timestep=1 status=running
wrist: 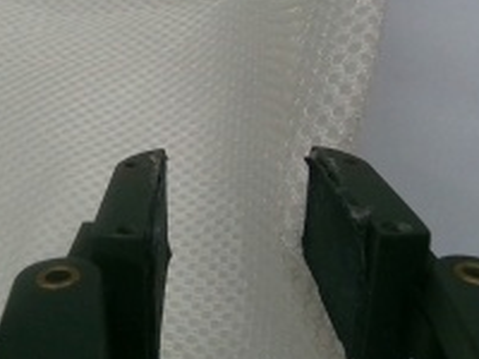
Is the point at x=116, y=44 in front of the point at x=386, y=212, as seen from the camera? No.
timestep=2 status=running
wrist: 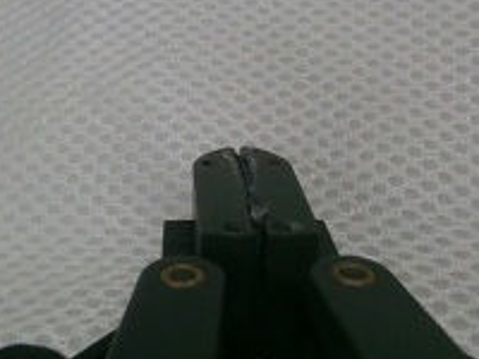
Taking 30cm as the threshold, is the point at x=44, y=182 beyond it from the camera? No.
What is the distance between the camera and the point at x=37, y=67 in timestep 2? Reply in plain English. It's about 16.3cm away.
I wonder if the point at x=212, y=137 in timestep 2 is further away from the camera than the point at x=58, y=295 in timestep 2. Yes.
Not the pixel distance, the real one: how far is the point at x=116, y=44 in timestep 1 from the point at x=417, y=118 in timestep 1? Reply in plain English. Looks like 11.9cm.
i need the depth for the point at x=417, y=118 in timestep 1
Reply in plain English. That's 18.7cm.
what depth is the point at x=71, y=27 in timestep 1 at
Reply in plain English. 21.3cm, roughly.
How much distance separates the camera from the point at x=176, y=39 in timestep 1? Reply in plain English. It's roughly 20.6cm from the lens.
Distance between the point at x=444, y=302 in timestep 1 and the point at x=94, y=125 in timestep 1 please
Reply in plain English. The distance is about 14.9cm.
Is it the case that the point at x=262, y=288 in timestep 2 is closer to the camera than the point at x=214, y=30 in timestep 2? Yes.
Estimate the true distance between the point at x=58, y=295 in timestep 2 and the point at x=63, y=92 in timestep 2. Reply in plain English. I get 6.7cm.
